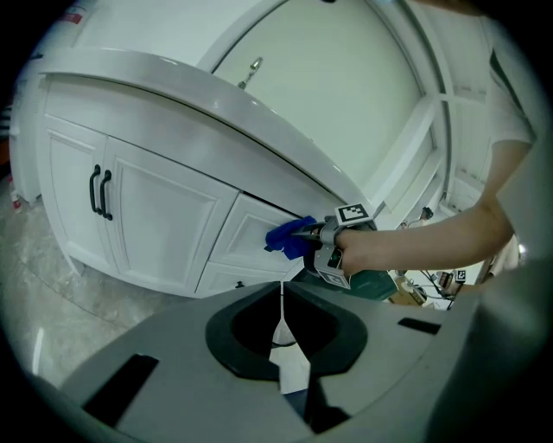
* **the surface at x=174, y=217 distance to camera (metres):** 0.234
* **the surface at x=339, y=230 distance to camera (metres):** 0.225
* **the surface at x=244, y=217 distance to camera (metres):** 0.282
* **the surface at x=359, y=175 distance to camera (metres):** 1.001
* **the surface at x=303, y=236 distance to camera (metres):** 0.296
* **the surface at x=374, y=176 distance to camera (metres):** 1.034
